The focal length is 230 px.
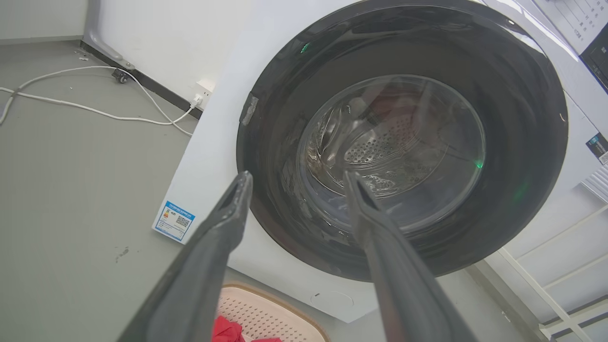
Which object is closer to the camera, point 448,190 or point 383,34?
point 383,34

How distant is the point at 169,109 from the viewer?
1.041 metres

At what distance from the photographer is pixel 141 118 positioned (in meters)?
0.901

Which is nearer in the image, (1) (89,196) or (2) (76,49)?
(1) (89,196)

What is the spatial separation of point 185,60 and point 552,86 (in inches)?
44.28

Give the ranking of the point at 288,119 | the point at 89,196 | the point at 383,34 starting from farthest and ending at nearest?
the point at 89,196 → the point at 288,119 → the point at 383,34

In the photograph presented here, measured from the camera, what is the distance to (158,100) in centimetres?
104.3

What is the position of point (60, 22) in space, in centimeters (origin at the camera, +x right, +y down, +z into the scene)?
(-89.6, -52.3, 80.0)

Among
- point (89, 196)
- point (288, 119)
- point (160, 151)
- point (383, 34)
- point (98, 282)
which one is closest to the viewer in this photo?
point (383, 34)

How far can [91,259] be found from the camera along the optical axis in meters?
0.485

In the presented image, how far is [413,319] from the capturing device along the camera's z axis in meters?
0.048

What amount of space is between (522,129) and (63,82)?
4.275ft

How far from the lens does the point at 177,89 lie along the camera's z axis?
41.26 inches

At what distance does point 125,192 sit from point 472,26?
835 millimetres

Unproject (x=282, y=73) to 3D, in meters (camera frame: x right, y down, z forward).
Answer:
(-0.029, -0.126, 0.328)

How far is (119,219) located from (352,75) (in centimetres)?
64.9

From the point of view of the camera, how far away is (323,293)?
62.9cm

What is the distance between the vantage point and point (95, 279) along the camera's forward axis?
46.4cm

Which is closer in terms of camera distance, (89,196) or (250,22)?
(250,22)

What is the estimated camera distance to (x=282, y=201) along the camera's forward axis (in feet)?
1.453

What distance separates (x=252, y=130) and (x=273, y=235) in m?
0.223

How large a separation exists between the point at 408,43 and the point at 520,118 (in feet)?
0.627

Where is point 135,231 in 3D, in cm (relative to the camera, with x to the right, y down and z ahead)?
(-42.5, 17.2, 58.2)
